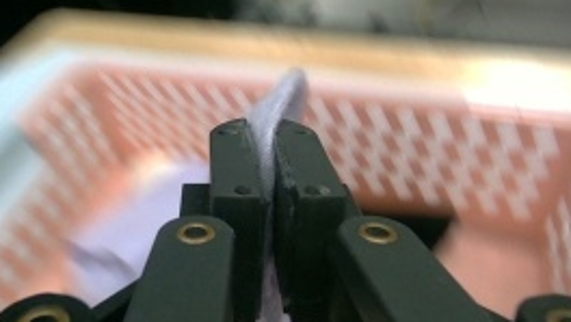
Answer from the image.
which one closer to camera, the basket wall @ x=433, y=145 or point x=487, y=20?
The basket wall @ x=433, y=145.
